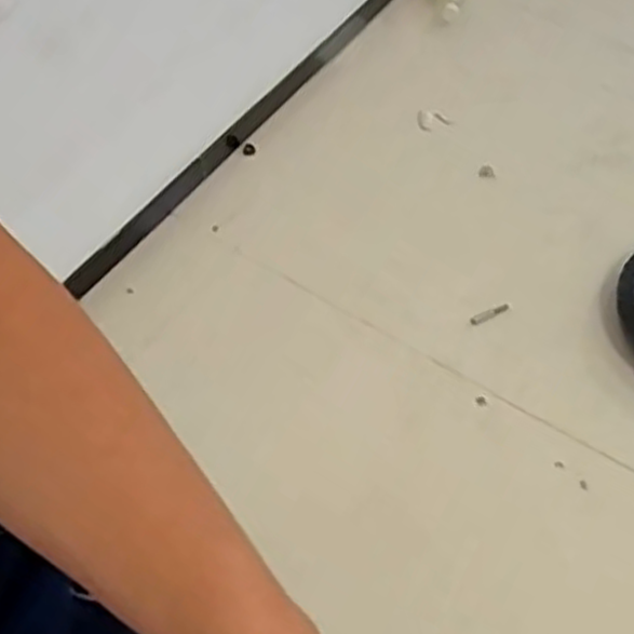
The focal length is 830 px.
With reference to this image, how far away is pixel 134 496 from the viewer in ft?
1.01

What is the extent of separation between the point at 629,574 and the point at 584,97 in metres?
0.86

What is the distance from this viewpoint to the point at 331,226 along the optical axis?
1.28m

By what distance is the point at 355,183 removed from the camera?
4.375ft

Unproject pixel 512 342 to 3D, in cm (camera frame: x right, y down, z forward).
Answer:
(27.3, 3.6, 114.8)

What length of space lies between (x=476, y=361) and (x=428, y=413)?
0.10 meters

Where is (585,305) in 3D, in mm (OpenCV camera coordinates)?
(388, -17, 1174)

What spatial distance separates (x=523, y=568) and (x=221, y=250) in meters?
0.61

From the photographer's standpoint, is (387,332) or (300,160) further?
(300,160)

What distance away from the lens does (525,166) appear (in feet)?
4.39

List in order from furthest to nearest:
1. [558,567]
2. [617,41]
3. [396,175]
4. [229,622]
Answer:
1. [617,41]
2. [396,175]
3. [558,567]
4. [229,622]

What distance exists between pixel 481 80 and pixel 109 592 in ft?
4.42

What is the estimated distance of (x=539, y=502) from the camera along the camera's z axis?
3.453 ft

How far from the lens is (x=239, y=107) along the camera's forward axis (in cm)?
133.0

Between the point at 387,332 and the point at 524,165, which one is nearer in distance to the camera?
the point at 387,332

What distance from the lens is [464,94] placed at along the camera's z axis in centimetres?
143.5

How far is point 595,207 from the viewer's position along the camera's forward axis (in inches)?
51.22

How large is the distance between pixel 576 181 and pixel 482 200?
0.17 metres

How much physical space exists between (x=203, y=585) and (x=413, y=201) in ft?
3.49

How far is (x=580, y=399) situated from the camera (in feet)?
3.61

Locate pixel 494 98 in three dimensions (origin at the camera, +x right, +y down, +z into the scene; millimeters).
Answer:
(318, -392, 1444)

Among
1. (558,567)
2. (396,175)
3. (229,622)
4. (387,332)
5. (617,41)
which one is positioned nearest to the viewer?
(229,622)

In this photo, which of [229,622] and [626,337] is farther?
[626,337]
